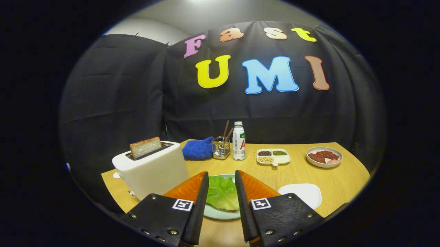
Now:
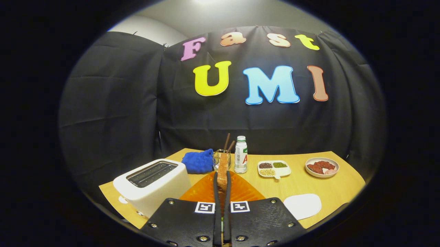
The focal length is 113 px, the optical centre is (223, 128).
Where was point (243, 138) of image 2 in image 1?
[240, 123]
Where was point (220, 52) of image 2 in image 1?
[220, 47]
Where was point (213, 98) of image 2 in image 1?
[215, 89]
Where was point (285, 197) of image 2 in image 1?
[282, 185]
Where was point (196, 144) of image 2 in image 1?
[200, 135]
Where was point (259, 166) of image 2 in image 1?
[258, 153]
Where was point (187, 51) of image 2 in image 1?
[189, 48]
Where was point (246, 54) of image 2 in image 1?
[245, 47]
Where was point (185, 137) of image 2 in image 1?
[189, 128]
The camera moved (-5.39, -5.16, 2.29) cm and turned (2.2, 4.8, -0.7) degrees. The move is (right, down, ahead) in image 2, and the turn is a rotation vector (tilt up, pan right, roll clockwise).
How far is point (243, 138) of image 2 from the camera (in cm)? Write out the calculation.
In image 1: (240, 123)
Lens distortion: small
With the camera's turn undone = (240, 123) rotated by (-2.2, -4.8, 0.7) degrees = (230, 128)
Parallax in x = 230 - 243 = -13 px
Pixels from centre = 230 - 223 = 7 px
Depth = (focal length * move right - pixels from centre * move ahead) / parallax = (113 * (-5.39) - 7 * 2.29) / (-13) = (-609.07 - 16.03) / (-13) = -625.1 / (-13) = 48.1 cm
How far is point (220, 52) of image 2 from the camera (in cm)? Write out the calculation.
In image 1: (220, 47)
Lens distortion: too large to triangulate
Depth by eye ~ 70.4 cm
